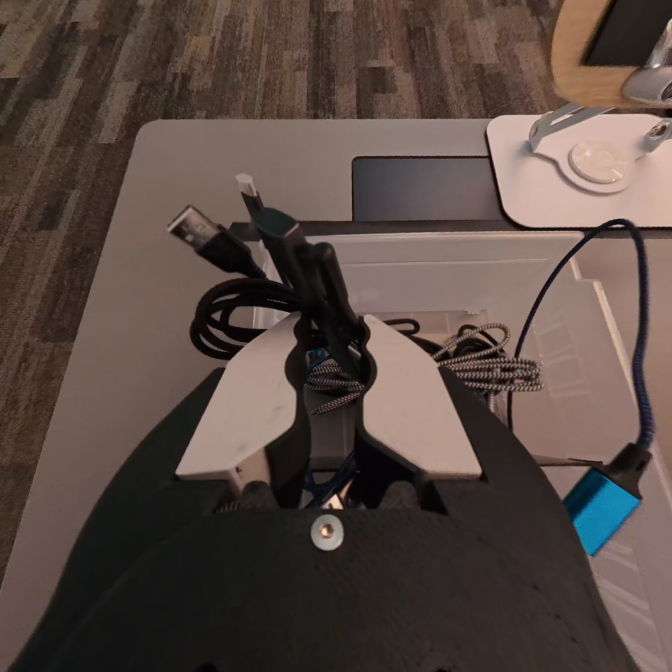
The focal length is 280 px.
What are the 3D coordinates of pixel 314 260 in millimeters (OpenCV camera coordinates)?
(-7, -24, 91)

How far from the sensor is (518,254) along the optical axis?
20.0 centimetres

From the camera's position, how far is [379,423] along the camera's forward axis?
0.07 metres

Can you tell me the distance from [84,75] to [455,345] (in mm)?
2412

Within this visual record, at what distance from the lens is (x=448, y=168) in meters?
0.34

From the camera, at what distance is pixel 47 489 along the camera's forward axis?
0.765 feet

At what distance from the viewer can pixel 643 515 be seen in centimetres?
14.8

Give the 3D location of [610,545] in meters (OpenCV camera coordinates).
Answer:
(0.158, 0.121, 0.163)

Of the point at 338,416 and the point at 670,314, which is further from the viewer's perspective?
the point at 670,314

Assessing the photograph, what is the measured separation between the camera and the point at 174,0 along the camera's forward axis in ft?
5.67

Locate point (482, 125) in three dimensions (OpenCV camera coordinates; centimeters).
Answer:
(18.6, -26.6, 35.6)

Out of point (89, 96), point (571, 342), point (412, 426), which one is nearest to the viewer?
point (412, 426)

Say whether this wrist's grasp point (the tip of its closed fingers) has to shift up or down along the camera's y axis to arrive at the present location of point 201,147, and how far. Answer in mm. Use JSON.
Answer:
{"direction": "up", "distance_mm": 225}

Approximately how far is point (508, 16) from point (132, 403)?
8.466 ft

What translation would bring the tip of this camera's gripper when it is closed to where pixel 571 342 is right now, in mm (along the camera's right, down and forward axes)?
(157, 14, 44)

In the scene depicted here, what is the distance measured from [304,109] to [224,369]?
1.74 meters

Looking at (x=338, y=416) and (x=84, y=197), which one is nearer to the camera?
(x=338, y=416)

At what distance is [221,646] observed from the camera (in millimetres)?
38

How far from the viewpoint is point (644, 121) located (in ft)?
1.14

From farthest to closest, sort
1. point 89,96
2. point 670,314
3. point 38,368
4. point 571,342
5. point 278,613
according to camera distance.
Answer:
point 89,96
point 38,368
point 670,314
point 571,342
point 278,613

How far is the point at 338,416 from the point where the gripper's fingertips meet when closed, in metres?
0.13

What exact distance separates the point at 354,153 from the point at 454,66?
1.75m

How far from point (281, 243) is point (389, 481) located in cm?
7.4

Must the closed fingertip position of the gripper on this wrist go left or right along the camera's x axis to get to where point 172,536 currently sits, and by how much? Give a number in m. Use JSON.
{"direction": "left", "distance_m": 0.028}

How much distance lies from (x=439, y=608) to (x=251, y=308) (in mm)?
270

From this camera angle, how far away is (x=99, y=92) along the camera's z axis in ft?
4.84

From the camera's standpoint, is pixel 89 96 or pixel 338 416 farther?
pixel 89 96
